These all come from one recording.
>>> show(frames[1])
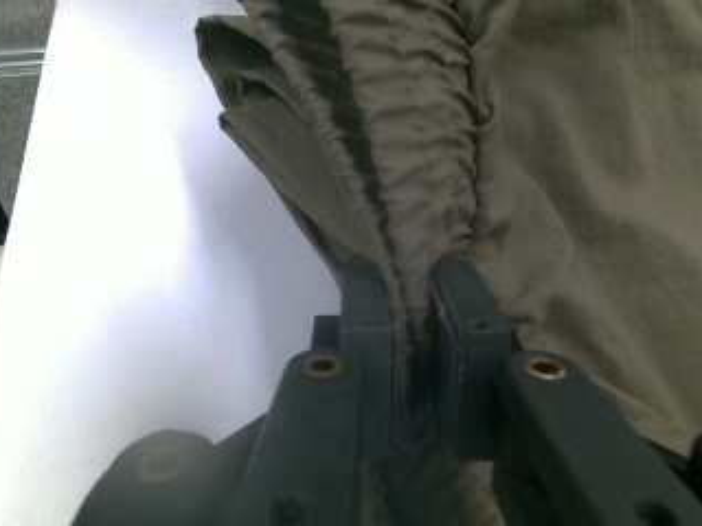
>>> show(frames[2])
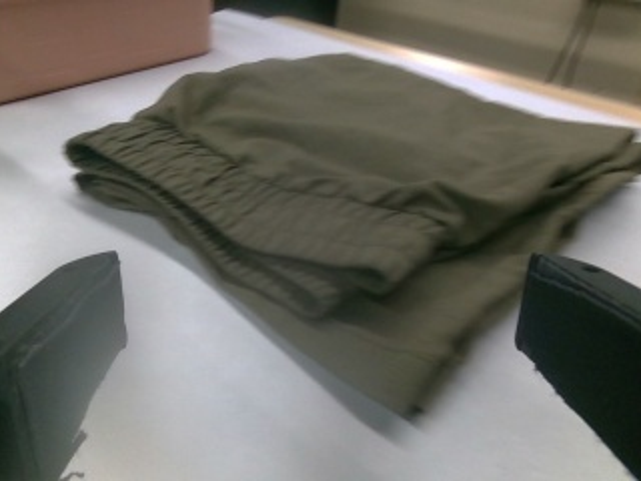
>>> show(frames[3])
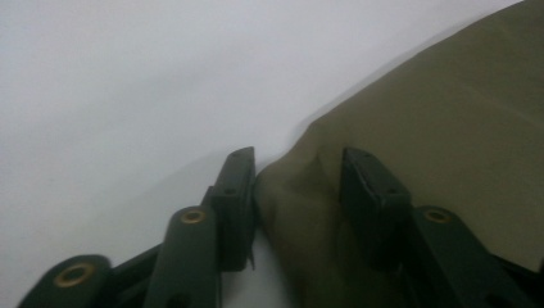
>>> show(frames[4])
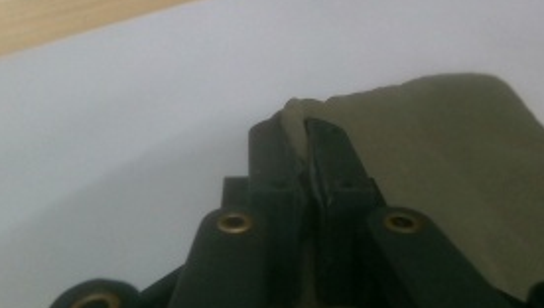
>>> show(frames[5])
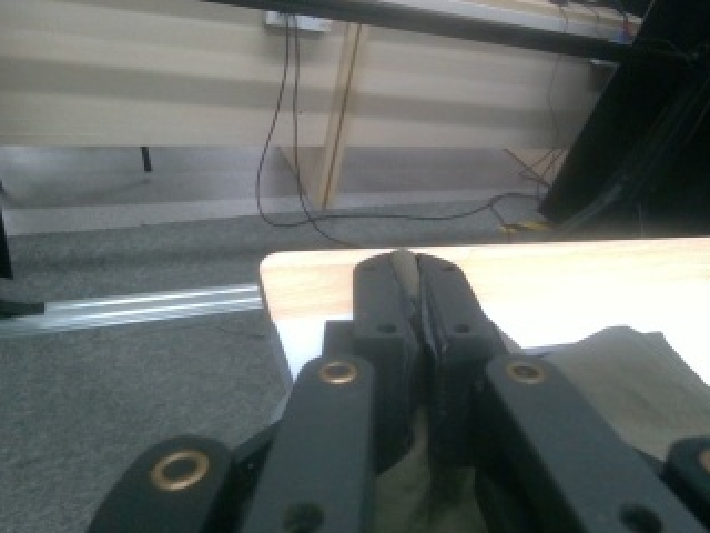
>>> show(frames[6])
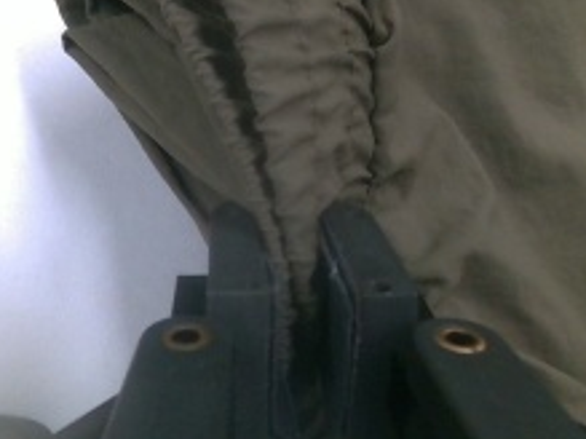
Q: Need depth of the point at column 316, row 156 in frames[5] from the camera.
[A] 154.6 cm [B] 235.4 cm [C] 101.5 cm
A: A
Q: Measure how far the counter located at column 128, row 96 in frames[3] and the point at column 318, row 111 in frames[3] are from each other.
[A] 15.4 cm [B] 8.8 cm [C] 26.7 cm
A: B
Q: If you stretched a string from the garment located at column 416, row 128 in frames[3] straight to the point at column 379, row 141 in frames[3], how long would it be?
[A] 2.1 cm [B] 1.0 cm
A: A
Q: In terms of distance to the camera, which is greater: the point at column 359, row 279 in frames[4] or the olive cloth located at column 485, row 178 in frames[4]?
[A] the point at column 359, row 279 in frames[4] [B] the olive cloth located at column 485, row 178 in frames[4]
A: B
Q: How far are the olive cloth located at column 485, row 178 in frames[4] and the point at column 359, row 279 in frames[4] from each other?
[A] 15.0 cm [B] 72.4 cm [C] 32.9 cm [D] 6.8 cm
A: A
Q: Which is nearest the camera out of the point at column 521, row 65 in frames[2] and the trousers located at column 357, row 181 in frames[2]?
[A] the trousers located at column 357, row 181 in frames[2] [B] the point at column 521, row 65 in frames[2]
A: A
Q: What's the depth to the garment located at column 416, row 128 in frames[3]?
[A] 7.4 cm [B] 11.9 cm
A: B
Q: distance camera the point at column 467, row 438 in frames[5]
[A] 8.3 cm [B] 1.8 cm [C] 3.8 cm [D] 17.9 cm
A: A
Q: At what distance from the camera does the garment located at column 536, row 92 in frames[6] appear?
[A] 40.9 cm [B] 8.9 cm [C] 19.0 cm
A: C
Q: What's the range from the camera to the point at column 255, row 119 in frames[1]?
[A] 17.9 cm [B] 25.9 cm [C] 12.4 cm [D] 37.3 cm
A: C
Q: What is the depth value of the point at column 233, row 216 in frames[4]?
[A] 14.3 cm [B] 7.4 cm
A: B
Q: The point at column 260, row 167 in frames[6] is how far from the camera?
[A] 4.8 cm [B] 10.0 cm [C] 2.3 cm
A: B
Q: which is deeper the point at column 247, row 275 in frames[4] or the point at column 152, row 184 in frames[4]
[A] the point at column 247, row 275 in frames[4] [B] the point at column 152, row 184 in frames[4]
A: B
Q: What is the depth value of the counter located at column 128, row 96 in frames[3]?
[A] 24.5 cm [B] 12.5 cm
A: B
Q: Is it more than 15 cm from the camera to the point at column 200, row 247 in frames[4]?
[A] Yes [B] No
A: B
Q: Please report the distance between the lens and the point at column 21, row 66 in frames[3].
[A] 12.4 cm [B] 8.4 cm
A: A
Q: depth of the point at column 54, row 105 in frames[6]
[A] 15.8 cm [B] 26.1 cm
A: A
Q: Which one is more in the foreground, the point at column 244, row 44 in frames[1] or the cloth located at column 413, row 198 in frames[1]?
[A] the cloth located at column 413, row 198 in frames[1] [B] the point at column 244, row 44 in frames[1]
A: A
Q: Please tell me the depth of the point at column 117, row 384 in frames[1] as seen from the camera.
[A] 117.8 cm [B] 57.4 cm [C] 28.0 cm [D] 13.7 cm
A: D
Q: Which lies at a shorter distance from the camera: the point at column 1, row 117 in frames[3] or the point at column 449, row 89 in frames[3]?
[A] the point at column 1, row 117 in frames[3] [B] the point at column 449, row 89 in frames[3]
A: A
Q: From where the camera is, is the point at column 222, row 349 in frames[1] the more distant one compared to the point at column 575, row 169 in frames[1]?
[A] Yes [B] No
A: B
